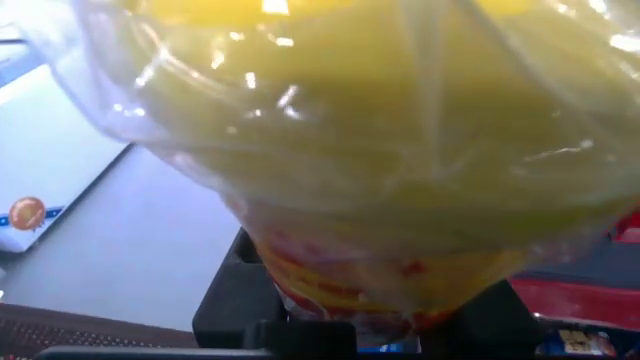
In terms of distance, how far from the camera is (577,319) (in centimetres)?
33.6

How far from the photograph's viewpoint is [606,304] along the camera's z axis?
0.326 metres

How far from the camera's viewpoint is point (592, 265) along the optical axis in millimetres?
340

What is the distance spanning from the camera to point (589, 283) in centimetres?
32.6

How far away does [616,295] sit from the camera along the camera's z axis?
1.059 feet

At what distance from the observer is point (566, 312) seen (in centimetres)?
33.2
